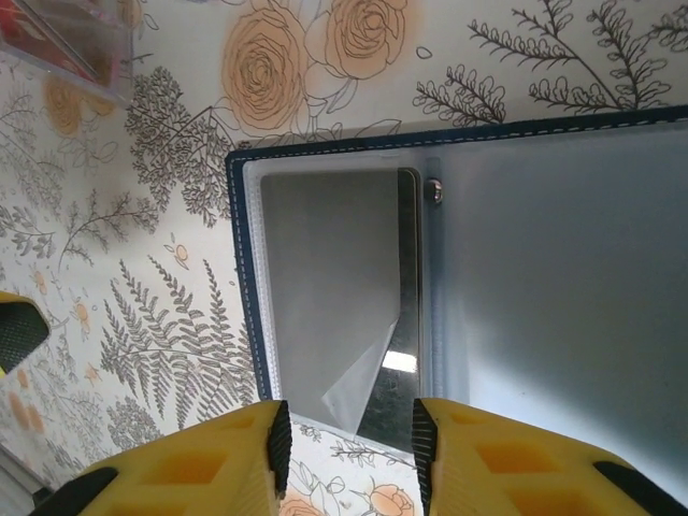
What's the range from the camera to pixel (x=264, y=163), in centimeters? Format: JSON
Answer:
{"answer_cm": 14.3}
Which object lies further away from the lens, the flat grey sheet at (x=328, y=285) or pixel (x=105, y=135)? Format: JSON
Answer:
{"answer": "pixel (x=105, y=135)"}
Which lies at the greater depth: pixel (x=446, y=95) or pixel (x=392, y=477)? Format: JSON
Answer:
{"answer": "pixel (x=392, y=477)"}
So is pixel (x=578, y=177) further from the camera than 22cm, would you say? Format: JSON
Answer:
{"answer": false}
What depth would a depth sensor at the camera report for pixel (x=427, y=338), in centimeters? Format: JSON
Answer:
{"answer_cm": 11.7}
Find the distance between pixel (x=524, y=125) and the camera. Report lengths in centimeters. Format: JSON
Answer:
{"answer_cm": 10.2}
